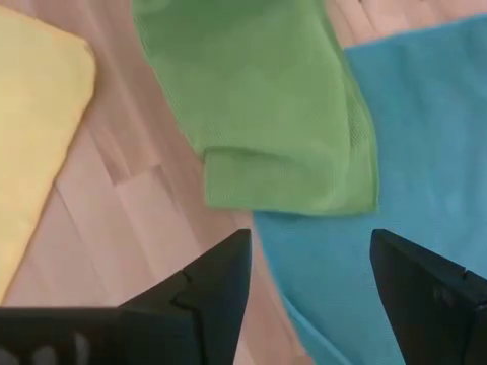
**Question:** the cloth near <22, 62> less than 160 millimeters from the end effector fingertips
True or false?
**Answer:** false

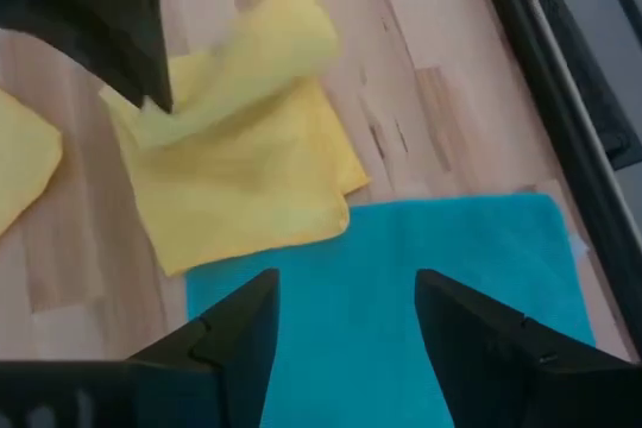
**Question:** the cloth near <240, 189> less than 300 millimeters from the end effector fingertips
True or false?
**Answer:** true

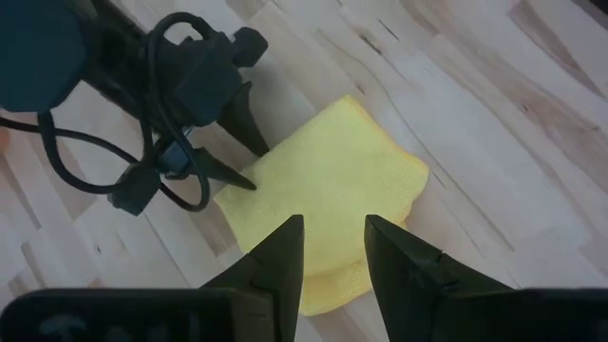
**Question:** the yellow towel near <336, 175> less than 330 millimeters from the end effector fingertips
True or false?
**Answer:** true

